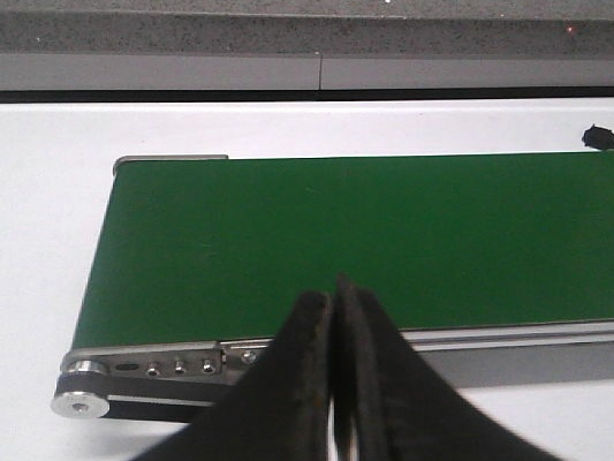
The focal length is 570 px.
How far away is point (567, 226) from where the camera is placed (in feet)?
1.247

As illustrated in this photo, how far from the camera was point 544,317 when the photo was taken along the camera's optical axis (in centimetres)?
33.1

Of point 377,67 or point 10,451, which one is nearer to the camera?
point 10,451

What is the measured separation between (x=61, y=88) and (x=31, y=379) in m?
0.307

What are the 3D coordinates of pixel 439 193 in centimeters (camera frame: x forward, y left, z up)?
(39.8, -9.4, 2.6)

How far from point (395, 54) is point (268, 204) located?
25.1cm

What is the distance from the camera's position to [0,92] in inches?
22.11

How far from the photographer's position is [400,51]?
54.5 cm

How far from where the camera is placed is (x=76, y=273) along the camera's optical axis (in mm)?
425

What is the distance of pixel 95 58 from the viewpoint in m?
0.534

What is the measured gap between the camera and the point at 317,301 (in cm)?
10.6

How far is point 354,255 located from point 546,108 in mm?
355

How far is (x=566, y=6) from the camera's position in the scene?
54.6cm

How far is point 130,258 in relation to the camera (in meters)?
0.352

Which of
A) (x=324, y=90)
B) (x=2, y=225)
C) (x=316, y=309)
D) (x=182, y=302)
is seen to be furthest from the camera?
(x=324, y=90)

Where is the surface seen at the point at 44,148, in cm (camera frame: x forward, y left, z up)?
(51.6, 23.2, 7.4)

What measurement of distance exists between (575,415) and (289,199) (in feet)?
0.757

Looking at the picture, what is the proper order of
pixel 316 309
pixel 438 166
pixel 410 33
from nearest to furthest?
1. pixel 316 309
2. pixel 438 166
3. pixel 410 33

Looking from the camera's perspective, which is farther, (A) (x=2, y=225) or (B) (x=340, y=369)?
(A) (x=2, y=225)

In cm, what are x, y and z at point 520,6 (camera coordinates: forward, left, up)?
(54.3, -21.0, 22.0)

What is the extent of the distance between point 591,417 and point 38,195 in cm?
44.0

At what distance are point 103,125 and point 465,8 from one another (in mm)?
364

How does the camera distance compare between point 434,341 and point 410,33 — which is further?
point 410,33
